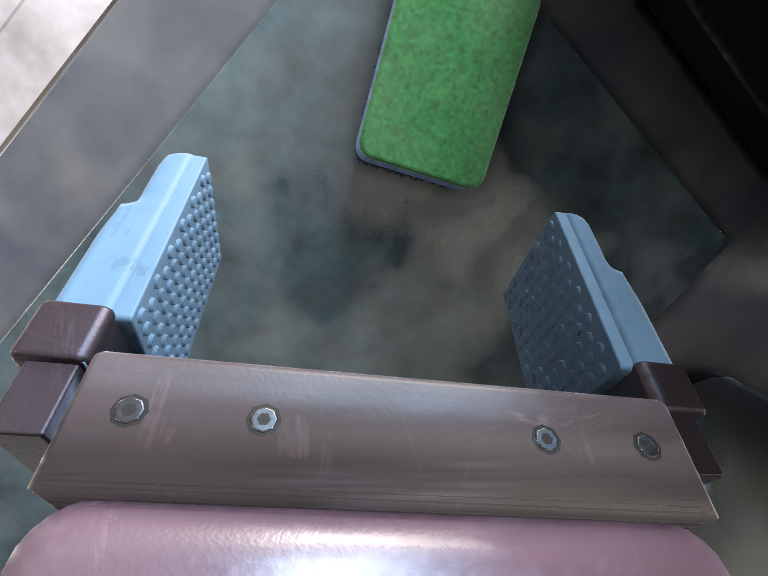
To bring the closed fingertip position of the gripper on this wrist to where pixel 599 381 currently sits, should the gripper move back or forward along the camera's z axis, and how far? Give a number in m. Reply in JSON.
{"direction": "back", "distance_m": 0.035}

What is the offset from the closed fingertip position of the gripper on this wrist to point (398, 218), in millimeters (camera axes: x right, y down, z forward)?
(10, -24, 114)

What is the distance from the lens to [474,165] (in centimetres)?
21.1

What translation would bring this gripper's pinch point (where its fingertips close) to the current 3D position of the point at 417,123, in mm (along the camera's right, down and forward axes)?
(17, -62, 73)

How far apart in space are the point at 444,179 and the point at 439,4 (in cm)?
7.6

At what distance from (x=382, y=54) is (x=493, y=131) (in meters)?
0.063

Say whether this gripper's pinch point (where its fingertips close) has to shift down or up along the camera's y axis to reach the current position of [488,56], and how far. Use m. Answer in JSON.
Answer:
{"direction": "up", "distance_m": 0.092}

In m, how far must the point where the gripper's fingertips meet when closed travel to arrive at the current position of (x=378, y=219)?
0.115

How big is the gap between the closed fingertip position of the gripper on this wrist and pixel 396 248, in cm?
11.9

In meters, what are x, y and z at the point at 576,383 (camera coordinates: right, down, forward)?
(0.047, 0.023, 0.104)

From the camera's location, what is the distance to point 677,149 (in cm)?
26.0

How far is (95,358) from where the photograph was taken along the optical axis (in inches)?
2.45

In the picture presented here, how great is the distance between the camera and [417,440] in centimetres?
6.3

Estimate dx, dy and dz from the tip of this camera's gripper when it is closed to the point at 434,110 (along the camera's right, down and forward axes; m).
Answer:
(0.025, -0.068, 0.073)

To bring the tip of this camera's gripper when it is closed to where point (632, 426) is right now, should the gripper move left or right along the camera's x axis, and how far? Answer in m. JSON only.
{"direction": "right", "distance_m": 0.043}

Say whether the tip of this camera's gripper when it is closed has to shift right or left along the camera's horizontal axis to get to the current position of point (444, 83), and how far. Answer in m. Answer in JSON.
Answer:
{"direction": "right", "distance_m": 0.030}

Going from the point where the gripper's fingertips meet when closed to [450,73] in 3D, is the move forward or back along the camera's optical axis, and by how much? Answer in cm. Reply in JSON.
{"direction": "forward", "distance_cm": 7.0}

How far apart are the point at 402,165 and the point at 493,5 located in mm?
82

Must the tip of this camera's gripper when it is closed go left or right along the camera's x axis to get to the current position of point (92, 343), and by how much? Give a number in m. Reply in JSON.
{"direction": "left", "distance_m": 0.046}

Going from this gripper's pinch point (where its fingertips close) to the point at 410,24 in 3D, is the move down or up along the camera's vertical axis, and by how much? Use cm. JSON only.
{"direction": "up", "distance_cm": 10.3}
